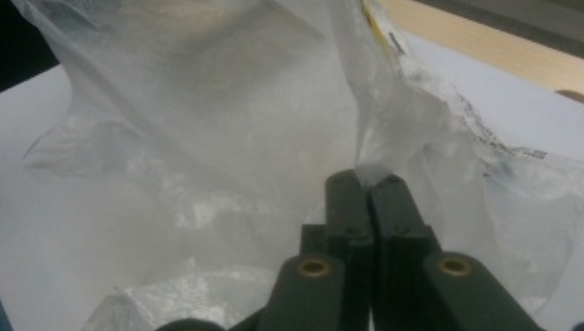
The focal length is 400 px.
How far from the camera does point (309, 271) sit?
0.072 m

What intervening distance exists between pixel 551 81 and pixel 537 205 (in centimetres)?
20.1

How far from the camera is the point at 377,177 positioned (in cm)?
10.9

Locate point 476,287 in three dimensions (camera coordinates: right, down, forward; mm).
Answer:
(30, 20, 61)

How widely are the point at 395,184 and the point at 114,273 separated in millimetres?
313

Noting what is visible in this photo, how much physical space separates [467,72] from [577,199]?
0.603 ft

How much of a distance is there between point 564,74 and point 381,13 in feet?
0.814

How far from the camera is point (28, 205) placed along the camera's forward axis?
414 mm

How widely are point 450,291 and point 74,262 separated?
373mm

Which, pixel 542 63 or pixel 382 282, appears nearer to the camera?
pixel 382 282

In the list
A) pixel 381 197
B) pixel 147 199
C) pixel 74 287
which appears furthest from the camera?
pixel 147 199

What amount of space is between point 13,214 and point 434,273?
0.453 metres

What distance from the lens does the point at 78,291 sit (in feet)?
1.114

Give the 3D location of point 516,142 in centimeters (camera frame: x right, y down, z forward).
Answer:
(21.2, -2.2, 35.9)

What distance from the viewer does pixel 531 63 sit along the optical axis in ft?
1.485

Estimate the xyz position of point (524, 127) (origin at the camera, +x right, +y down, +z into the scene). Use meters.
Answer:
(0.225, -0.037, 0.368)

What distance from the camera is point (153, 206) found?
0.384 m

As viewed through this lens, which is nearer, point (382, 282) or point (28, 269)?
point (382, 282)

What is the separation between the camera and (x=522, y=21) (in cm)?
157.1

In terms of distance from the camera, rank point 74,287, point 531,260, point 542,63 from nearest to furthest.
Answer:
1. point 531,260
2. point 74,287
3. point 542,63

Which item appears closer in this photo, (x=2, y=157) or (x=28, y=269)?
(x=28, y=269)

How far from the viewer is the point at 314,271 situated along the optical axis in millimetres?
72

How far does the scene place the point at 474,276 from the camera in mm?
64
